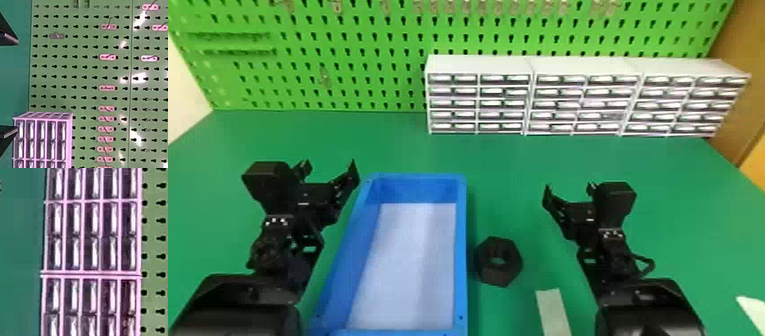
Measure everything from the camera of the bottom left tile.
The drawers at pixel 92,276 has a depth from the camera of 554 mm.
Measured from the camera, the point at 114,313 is 535 mm away.
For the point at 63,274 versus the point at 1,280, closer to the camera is the point at 1,280.
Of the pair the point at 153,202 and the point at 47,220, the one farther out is the point at 153,202.
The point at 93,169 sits 582 mm from the camera.
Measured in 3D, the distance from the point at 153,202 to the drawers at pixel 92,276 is 295 mm.
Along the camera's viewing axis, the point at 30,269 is 533 mm out.
